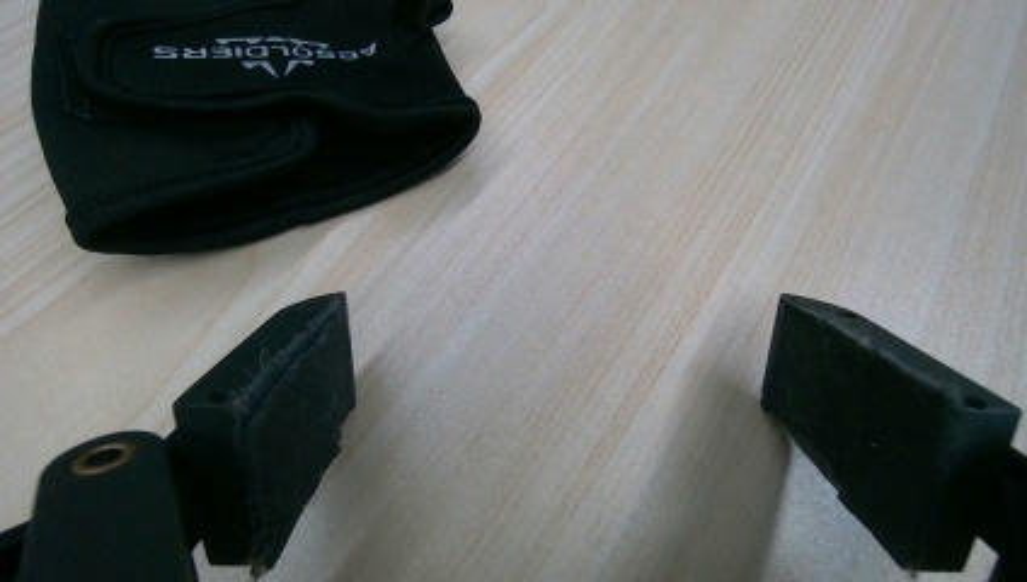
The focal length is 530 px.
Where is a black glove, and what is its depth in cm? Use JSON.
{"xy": [241, 117], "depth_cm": 11.5}
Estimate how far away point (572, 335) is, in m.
0.109
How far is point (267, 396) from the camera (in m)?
0.063
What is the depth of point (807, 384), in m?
0.080
